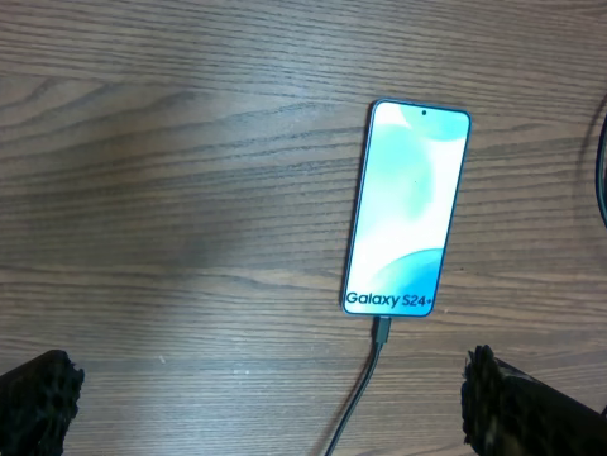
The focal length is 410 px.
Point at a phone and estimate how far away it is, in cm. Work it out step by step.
Pixel: (416, 145)
Edges: (389, 314), (422, 105)
Span in the image = sqrt((422 - 389)^2 + (314 - 105)^2) = 212 px
Physical span: about 15.6 cm
Depth = focal length * physical span / span in the image = 410 * 15.6 / 212 = 30.2 cm
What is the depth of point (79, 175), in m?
0.268
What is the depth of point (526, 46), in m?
0.295
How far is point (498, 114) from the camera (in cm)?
30.4
